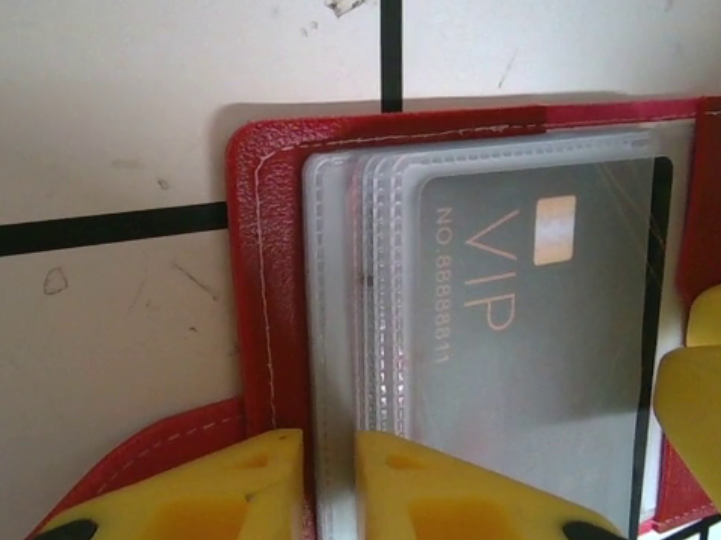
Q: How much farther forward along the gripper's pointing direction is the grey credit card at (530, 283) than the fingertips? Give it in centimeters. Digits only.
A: 1.8
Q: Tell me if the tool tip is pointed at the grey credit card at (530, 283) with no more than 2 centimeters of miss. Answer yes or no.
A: No.
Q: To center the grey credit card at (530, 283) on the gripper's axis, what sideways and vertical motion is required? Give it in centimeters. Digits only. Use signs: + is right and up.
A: 3.4, 2.2
